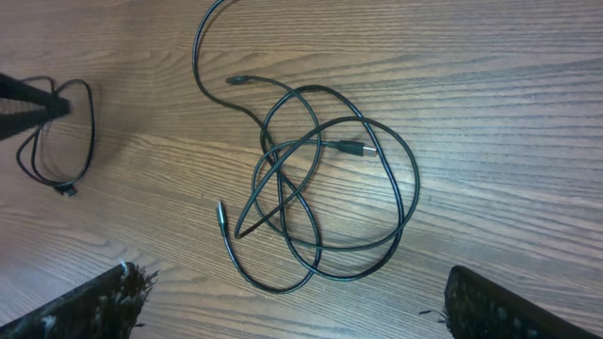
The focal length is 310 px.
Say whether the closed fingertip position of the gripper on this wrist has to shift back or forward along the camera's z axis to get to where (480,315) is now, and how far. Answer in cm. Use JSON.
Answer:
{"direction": "back", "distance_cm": 1.7}

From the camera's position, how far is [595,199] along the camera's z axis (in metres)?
0.24

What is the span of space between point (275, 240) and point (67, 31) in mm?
539

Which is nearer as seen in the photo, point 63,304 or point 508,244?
point 63,304

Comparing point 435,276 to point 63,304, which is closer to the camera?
point 63,304

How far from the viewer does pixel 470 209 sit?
27.5 cm

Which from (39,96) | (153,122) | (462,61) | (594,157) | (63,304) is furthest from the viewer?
(153,122)

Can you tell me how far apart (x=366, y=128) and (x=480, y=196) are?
123mm

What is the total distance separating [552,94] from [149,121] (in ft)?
1.53

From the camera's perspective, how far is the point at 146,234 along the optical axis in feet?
1.36

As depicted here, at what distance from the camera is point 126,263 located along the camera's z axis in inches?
16.21

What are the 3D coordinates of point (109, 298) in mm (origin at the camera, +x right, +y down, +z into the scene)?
(-47, 32, 75)

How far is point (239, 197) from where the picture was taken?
0.37m

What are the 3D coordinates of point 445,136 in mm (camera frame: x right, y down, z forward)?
(139, -31, 289)

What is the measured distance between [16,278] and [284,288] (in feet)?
1.64

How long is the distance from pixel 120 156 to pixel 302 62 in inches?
12.05

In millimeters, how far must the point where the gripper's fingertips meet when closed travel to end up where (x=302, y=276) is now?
246

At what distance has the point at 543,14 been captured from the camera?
270mm

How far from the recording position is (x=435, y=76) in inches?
11.73

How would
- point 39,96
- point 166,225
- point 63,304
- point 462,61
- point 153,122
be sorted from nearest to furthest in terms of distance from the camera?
1. point 63,304
2. point 462,61
3. point 39,96
4. point 166,225
5. point 153,122

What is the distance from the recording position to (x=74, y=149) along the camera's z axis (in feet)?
1.62

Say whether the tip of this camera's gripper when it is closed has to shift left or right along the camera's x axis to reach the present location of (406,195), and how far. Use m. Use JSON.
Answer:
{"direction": "right", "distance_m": 0.105}

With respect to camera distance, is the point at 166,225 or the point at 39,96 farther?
the point at 166,225

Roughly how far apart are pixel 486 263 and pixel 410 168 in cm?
10.5

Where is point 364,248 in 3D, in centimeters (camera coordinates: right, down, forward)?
(6.5, 7.9, 30.3)

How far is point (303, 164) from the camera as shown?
340 millimetres

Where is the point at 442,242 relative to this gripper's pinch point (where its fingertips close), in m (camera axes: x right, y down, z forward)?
(0.133, 0.034, 0.186)
